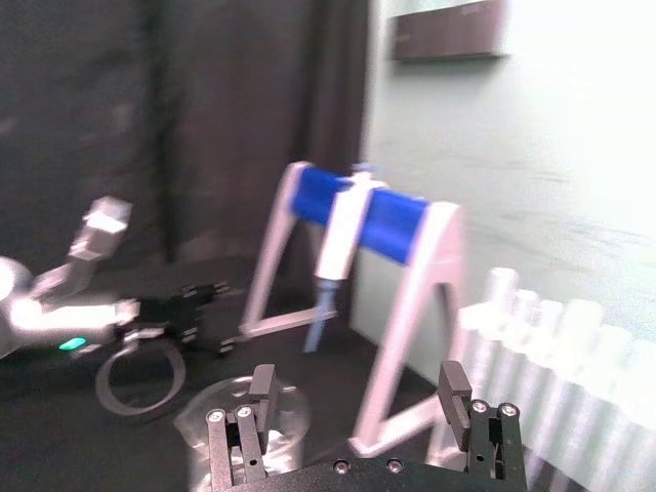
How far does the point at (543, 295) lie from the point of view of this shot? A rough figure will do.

It's 0.72 metres away.

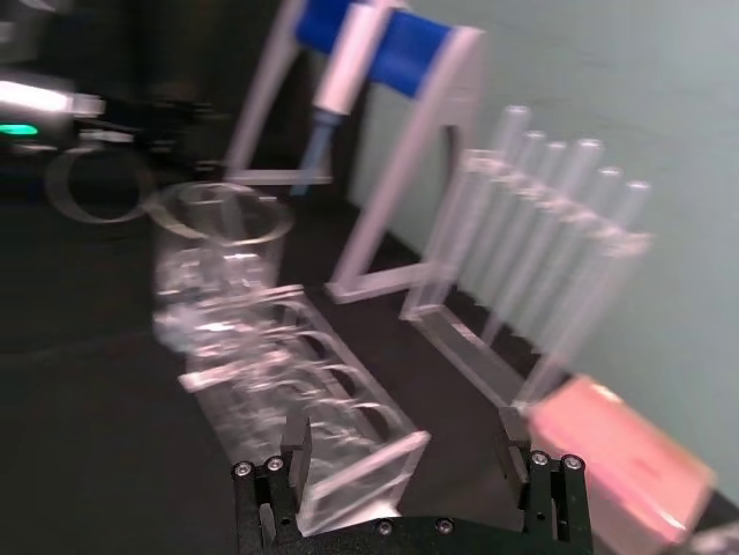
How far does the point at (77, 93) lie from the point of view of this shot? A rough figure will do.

It's 0.42 metres away.

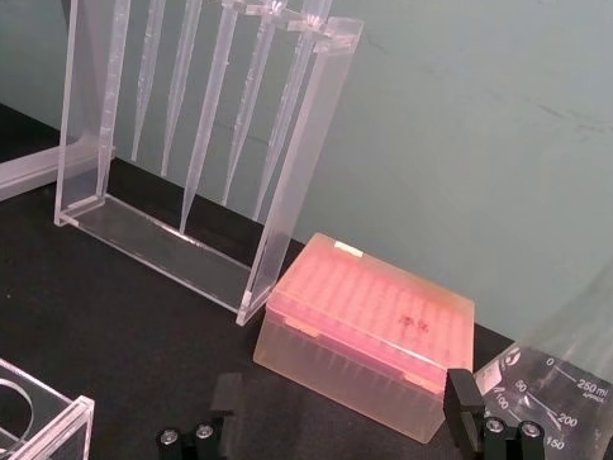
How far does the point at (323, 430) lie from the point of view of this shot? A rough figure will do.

It's 0.26 metres away.

